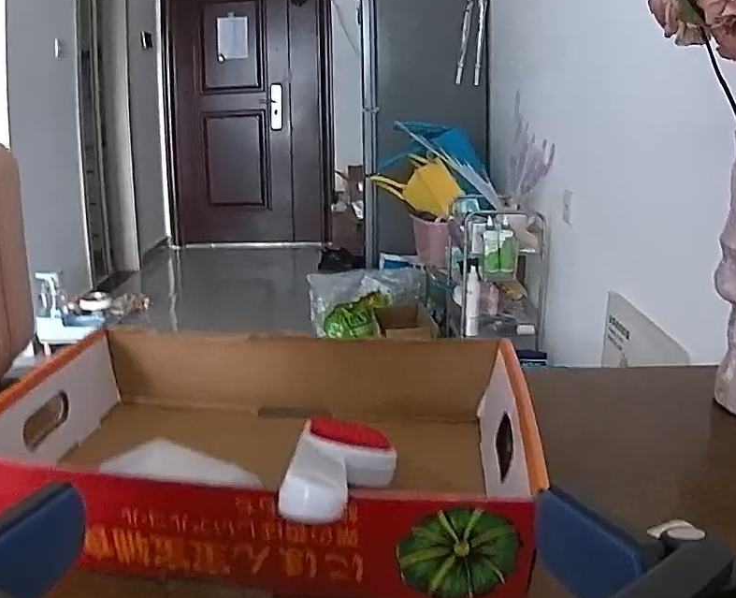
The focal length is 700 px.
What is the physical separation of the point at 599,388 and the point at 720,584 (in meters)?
0.55

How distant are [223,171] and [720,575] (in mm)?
4830

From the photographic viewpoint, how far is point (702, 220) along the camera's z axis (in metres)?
1.09

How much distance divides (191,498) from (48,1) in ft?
10.38

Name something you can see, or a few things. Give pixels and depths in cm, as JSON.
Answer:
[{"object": "red cardboard box", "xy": [254, 537], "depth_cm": 32.0}]

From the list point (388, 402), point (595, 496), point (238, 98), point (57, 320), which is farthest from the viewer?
point (238, 98)

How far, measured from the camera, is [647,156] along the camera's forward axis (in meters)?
1.31

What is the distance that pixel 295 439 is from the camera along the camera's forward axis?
1.660 feet

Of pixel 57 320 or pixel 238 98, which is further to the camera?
pixel 238 98

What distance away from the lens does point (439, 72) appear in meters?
2.92

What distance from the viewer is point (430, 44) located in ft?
9.44

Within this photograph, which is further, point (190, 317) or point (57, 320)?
point (190, 317)

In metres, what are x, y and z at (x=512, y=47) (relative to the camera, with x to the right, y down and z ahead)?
(0.547, -0.932, 2.436)

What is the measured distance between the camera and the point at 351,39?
176.74 inches

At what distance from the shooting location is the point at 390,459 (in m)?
0.37

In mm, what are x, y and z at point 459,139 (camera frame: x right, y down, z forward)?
(349, -598, 2572)

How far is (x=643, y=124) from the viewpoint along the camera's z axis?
4.334ft

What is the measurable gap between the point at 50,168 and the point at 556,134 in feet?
7.30
